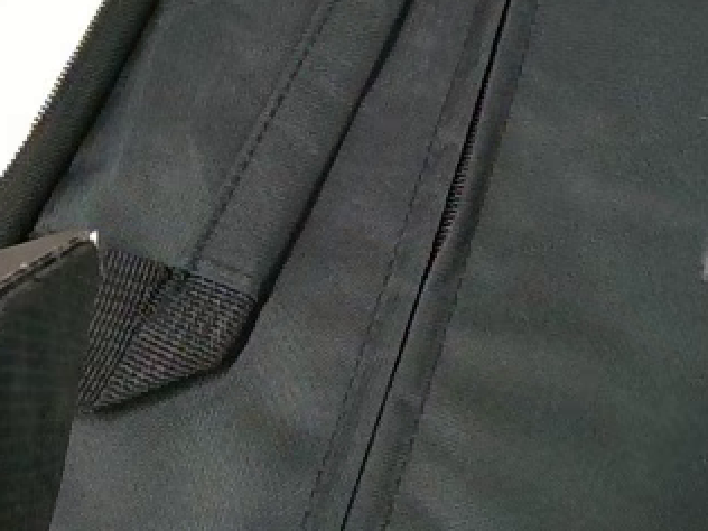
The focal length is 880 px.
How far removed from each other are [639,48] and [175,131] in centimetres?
11.4

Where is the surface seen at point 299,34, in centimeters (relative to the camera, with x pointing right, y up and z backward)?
(-1.4, 5.7, -21.4)

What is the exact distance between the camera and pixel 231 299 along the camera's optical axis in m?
0.185

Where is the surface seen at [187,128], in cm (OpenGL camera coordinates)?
(-3.9, 3.2, -20.2)

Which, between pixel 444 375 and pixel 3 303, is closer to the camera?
pixel 3 303

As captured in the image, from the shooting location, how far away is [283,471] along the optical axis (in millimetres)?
171

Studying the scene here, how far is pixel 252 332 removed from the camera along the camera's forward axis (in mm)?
183

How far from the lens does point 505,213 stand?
19.5cm

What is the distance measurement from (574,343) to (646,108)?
0.062 m

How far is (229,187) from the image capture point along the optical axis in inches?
7.70

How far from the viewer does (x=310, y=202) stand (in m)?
0.195

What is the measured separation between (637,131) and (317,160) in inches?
2.95

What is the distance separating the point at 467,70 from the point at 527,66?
0.048 ft

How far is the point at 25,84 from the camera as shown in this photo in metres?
0.210

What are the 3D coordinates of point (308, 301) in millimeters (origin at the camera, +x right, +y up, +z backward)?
(-10, -7, -185)

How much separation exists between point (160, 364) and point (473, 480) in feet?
0.216

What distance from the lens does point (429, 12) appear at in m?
0.217

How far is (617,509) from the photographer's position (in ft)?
0.560

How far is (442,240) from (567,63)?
5.7 centimetres

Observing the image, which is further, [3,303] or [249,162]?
[249,162]
